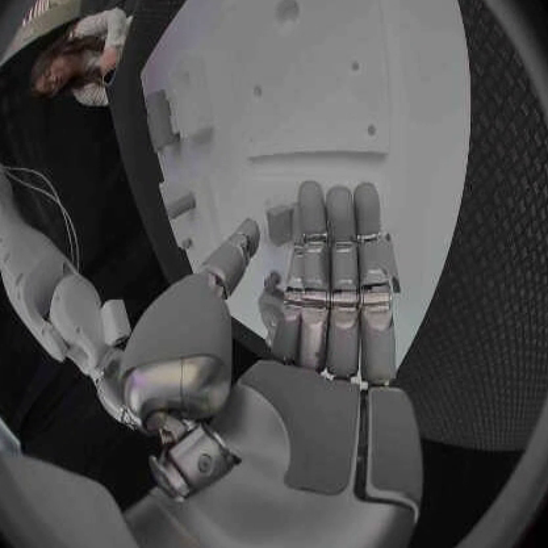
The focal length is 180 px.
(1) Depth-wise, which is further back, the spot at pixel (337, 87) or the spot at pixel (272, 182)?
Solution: spot at pixel (272, 182)
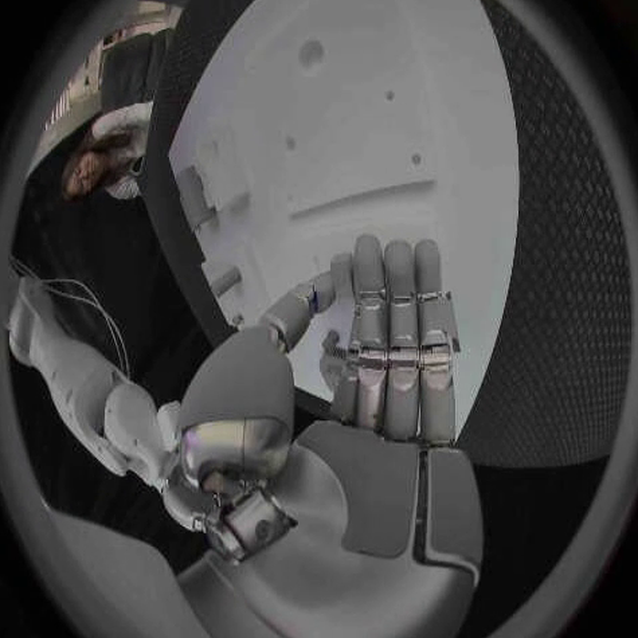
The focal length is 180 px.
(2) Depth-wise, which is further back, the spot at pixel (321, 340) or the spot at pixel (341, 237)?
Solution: spot at pixel (321, 340)
